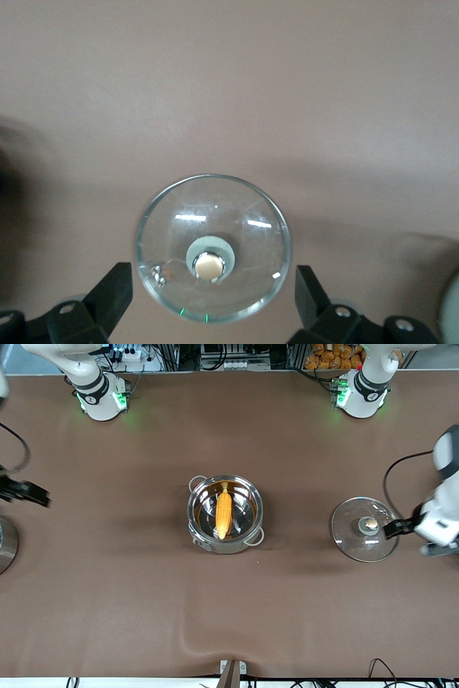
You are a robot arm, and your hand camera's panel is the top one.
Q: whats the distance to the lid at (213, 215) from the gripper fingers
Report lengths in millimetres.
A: 250 mm
